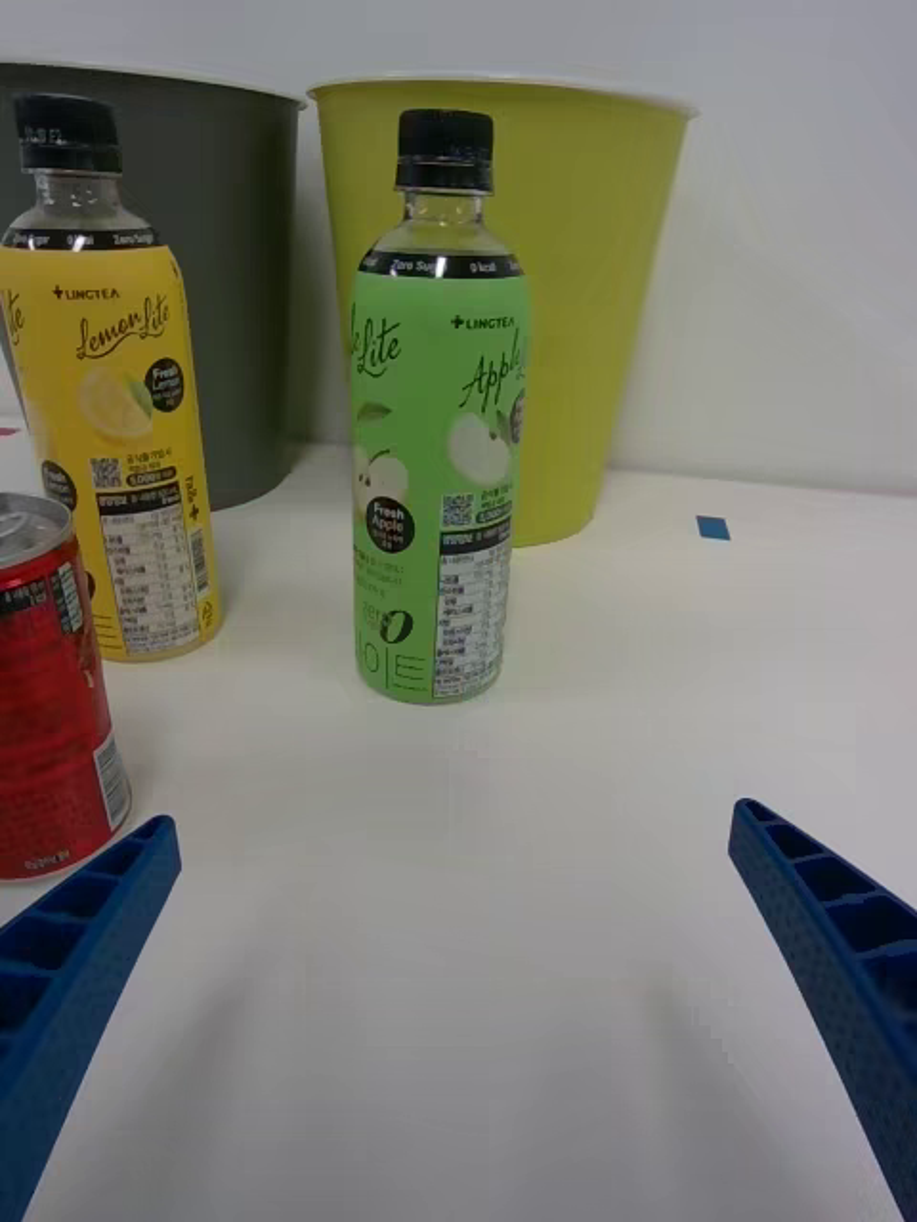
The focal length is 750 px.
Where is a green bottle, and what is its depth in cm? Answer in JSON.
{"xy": [438, 325], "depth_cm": 23.2}
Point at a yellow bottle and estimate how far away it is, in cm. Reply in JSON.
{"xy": [100, 340], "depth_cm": 25.7}
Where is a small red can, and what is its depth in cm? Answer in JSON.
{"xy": [62, 774], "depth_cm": 21.2}
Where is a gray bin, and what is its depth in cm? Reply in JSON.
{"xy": [220, 180], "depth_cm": 38.4}
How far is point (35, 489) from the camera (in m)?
0.490
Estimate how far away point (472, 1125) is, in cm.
17.2
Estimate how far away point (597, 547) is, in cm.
45.5
